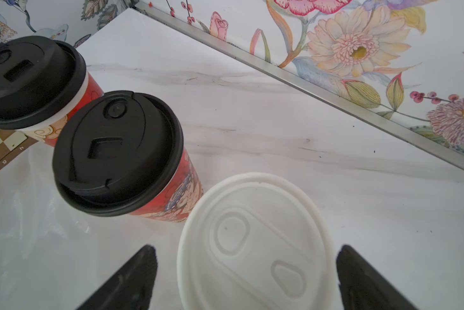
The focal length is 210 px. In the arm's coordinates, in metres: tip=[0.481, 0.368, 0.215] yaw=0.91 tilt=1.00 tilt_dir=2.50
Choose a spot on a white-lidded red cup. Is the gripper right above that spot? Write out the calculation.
White-lidded red cup: at (258, 252)
Where the gripper would land: (247, 261)
Gap right in the picture ≈ 0.006 m
Gap up in the picture ≈ 0.004 m
Picture right, in the arm's axes = (cos(yaw), sin(yaw)) = (cos(0.91), sin(0.91)) = (0.614, 0.790)
Picture up, in the arm's axes = (-sin(yaw), cos(yaw)) = (-0.790, 0.614)
Move = gap right × picture right + gap up × picture up = 0.006 × (0.614, 0.790) + 0.004 × (-0.790, 0.614) = (0.001, 0.007) m
New position = tip + move = (0.481, 0.368) + (0.001, 0.007) = (0.482, 0.375) m
Distance to move = √(0.001² + 0.007²) = 0.007 m
Lined up (within 0.02 m)? 0.007 < 0.02, so yes
